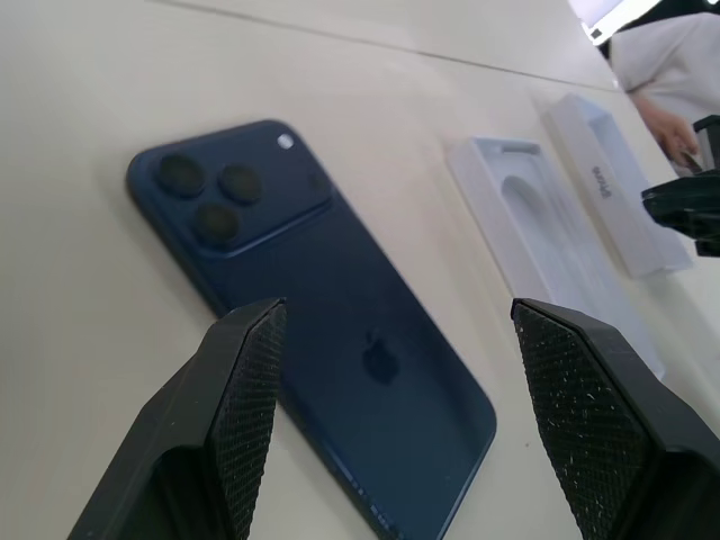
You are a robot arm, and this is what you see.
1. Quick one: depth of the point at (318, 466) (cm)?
14.3 cm
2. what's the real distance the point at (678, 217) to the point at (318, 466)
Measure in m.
0.202 m
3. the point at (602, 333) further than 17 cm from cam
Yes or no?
No
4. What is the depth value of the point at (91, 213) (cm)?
13.7 cm
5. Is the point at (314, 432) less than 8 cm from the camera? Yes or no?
No
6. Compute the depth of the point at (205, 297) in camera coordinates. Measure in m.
0.144 m
